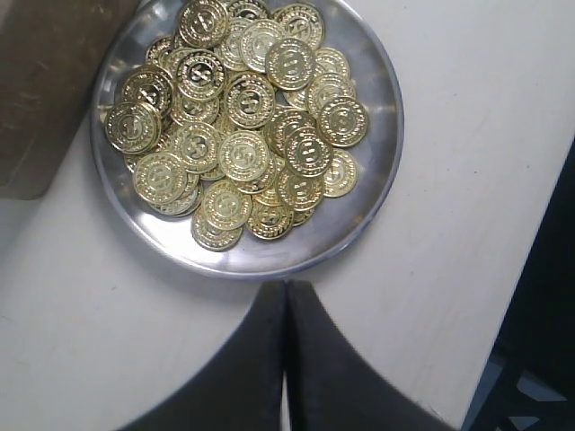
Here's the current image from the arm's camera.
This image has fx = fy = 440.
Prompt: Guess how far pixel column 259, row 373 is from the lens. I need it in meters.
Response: 0.073 meters.

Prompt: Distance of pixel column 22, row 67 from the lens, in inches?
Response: 8.6 inches.

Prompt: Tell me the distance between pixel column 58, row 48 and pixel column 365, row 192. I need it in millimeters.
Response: 199 millimeters.

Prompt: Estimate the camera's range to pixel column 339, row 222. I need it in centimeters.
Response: 29.6 centimeters.

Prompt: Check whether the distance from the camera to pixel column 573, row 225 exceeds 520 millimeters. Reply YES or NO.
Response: NO.

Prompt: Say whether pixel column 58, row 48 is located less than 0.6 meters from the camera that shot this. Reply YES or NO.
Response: YES.

